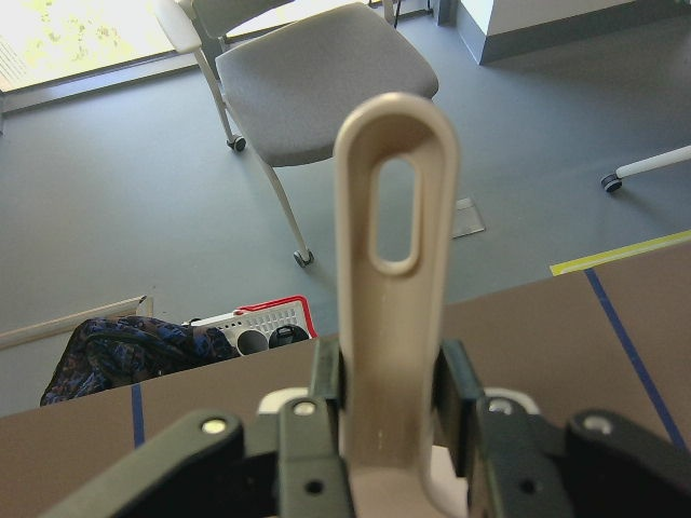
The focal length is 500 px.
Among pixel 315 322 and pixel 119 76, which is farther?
pixel 119 76

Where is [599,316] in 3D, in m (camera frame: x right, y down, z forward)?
(0.236, 0.056, 0.472)

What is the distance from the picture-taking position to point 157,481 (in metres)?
0.083

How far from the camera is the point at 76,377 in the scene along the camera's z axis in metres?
0.983

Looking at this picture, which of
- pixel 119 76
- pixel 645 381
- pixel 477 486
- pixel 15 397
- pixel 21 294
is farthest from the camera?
pixel 119 76

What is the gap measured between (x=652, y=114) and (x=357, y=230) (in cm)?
177.7

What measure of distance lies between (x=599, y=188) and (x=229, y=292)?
1.091m

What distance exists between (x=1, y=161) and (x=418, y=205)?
194.0 centimetres

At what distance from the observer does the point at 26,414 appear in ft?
1.469

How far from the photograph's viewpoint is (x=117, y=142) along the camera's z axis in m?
1.652

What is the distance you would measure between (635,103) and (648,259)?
1365 mm

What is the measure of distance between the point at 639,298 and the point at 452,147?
0.446 meters

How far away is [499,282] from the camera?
131.9 centimetres

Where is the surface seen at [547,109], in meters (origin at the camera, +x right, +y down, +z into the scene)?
(0.637, -0.477, 1.610)

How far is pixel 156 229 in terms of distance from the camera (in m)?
1.458

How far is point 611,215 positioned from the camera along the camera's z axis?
139.6cm

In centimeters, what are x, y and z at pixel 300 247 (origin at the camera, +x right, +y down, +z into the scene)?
(-12.9, -2.5, 130.1)

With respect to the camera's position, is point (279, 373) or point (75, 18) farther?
point (75, 18)

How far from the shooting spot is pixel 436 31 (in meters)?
1.856

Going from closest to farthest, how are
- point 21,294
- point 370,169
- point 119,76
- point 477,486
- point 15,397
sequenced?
point 477,486 < point 370,169 < point 15,397 < point 21,294 < point 119,76

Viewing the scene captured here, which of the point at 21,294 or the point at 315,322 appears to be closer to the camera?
the point at 315,322

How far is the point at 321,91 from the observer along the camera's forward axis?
109.6 cm

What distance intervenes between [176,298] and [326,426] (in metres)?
1.324
